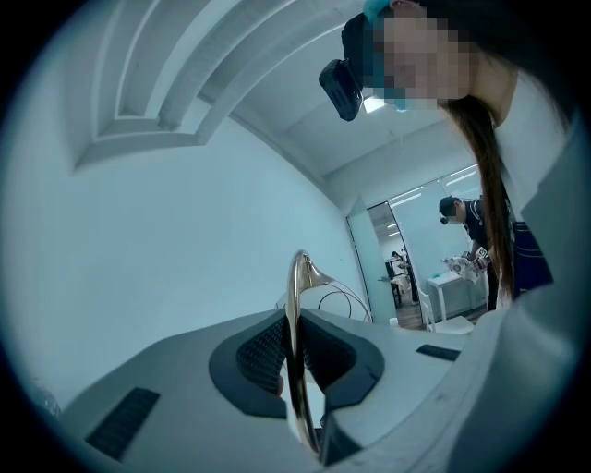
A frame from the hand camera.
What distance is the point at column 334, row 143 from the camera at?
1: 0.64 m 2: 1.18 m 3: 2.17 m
3
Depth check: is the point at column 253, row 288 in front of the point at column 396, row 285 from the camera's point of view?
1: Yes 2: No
1
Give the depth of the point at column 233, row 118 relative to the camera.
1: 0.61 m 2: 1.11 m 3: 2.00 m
2
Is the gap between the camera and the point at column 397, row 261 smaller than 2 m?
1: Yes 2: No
2
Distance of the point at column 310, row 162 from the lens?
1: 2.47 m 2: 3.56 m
1
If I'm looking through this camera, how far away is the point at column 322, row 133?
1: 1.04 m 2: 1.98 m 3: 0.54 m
2
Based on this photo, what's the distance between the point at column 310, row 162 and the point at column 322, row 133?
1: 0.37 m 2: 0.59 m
2
